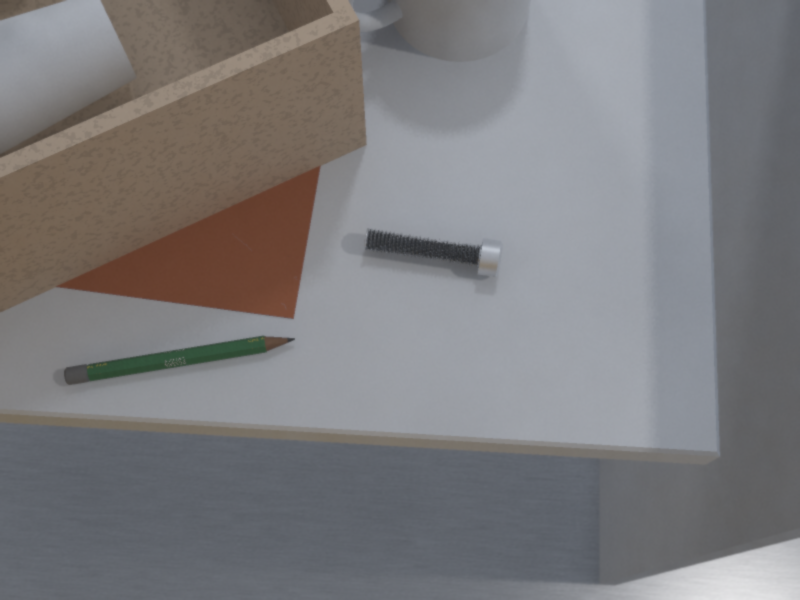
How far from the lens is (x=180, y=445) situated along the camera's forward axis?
142.2 cm

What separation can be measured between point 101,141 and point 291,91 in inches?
3.49

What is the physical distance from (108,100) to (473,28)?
198mm

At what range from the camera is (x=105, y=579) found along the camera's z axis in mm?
1369

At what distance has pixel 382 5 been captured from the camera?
0.595m

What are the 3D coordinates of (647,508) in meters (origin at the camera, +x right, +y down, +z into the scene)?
(0.260, 0.219, 1.123)

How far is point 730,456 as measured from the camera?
845 millimetres

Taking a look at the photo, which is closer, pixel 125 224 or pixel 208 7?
pixel 125 224

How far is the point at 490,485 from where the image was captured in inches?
55.40

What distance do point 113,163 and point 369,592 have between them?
1004 millimetres

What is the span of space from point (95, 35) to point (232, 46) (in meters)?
0.084

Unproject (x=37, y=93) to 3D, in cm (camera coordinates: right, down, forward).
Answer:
(-17.7, -10.1, 52.0)

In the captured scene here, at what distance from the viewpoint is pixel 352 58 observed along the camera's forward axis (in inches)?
18.92

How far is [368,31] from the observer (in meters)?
0.565

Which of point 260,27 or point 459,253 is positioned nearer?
point 459,253

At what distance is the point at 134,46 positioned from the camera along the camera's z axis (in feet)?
1.913

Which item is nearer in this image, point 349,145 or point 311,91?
point 311,91

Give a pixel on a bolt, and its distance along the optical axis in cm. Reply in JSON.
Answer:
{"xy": [435, 249], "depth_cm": 53.7}
